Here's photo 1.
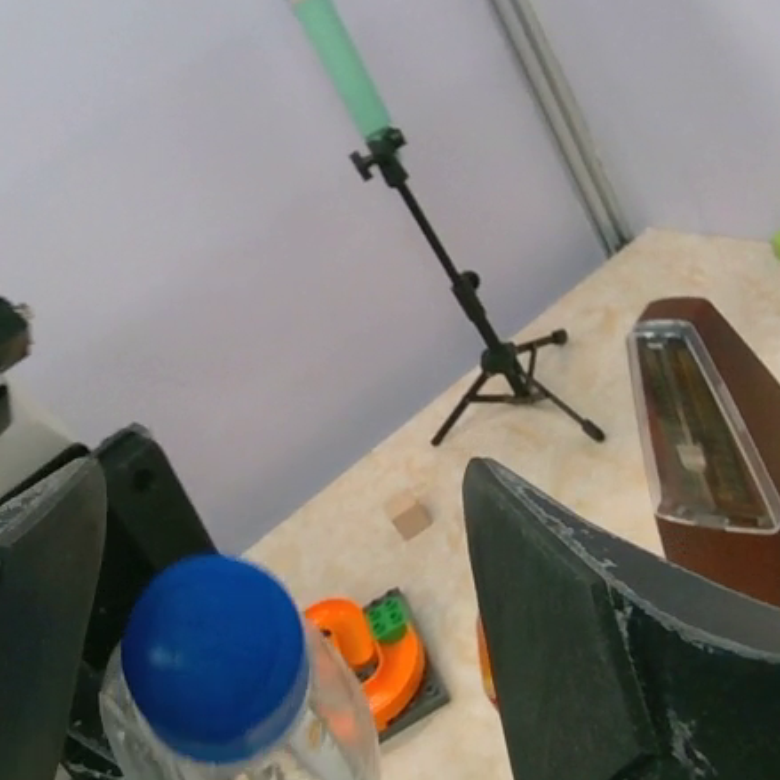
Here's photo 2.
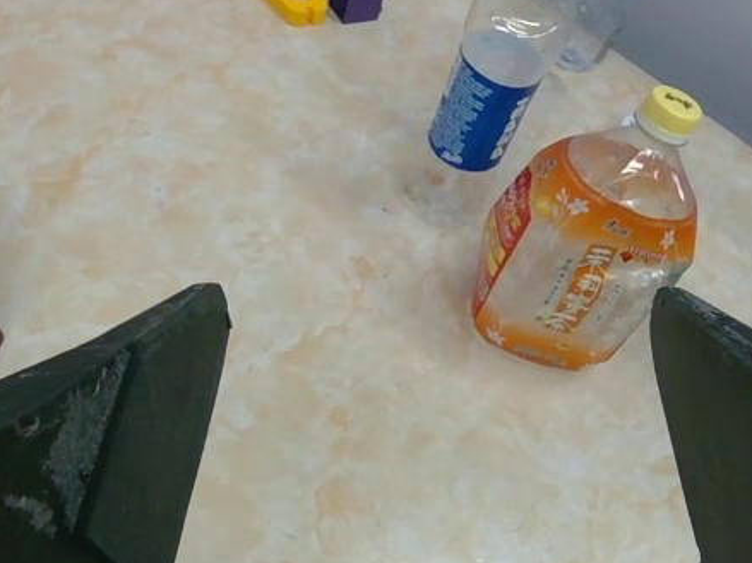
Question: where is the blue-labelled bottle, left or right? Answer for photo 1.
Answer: Left.

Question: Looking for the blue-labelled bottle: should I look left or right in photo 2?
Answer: Right.

